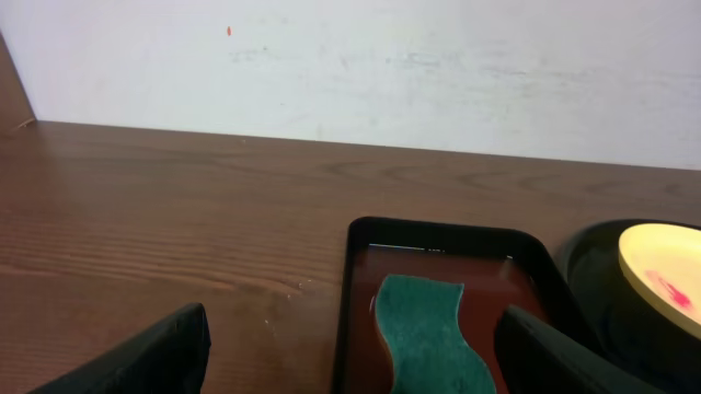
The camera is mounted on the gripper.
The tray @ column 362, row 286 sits 12.8 inches from the camera.
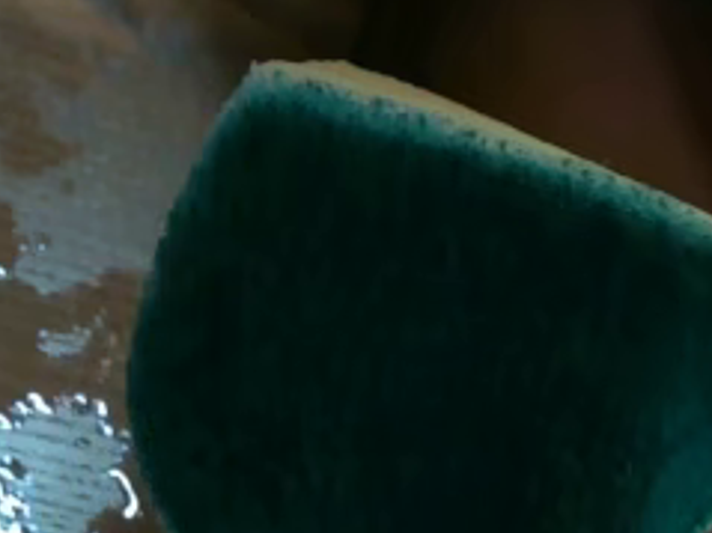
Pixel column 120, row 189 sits 8.6 inches from the camera.
